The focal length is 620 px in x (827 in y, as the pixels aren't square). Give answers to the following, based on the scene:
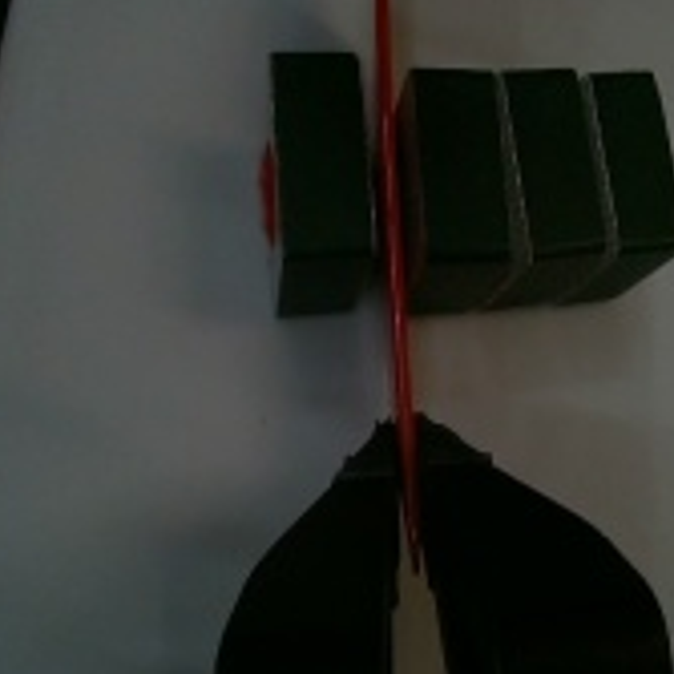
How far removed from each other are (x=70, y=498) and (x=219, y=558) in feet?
0.114

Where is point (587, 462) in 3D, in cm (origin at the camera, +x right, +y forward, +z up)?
(6.7, 16.0, -2.5)

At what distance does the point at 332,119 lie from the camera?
132mm

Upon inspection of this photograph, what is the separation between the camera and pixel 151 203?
158 mm

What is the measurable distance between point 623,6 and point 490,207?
0.094 m

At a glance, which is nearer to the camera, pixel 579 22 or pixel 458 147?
pixel 458 147

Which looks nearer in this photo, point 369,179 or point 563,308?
point 369,179

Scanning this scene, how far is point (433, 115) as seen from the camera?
134 millimetres

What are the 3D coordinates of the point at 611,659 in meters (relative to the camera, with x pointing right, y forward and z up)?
(0.032, 0.068, -0.028)

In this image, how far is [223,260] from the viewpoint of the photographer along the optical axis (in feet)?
0.519

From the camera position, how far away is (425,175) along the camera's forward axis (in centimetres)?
13.1

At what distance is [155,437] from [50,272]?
0.126 ft

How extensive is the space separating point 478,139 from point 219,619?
0.100m

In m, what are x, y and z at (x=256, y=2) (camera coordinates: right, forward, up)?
(-0.021, 0.170, 0.067)

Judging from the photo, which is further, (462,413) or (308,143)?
(462,413)

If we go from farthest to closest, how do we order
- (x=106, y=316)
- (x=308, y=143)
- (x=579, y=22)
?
(x=579, y=22), (x=106, y=316), (x=308, y=143)

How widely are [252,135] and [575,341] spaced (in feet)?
0.313

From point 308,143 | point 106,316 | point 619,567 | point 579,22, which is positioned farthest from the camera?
point 579,22

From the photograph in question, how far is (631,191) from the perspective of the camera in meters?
0.134

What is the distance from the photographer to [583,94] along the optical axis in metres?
0.138

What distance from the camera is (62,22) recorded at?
0.536ft

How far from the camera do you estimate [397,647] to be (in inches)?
5.79

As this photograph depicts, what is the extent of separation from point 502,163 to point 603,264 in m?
0.029
